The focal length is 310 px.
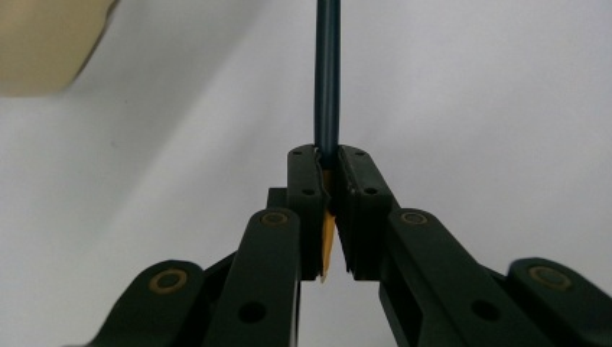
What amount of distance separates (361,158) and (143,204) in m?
0.119

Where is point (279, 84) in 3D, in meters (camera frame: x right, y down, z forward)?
(-0.013, -0.042, 0.148)

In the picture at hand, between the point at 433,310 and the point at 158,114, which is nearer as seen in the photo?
the point at 433,310

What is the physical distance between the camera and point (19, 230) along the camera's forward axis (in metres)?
0.160

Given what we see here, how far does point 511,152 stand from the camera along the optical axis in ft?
0.513

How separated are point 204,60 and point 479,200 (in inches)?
6.03

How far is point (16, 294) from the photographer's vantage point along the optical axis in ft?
0.548

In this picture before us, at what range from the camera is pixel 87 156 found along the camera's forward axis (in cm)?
15.3

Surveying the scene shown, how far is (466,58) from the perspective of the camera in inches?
5.78

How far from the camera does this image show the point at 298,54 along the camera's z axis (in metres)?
0.145

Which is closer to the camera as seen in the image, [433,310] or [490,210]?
[433,310]

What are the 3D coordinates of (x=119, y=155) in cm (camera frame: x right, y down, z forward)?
(-9.2, -0.9, 15.3)

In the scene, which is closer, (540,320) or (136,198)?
(540,320)

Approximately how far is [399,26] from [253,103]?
0.250 feet

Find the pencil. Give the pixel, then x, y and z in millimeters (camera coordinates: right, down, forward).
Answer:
(326, 80), at (6, -27, 90)

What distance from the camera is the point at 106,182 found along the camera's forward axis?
0.511ft

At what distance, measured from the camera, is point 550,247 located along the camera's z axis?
16.7 centimetres

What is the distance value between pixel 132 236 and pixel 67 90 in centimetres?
7.7
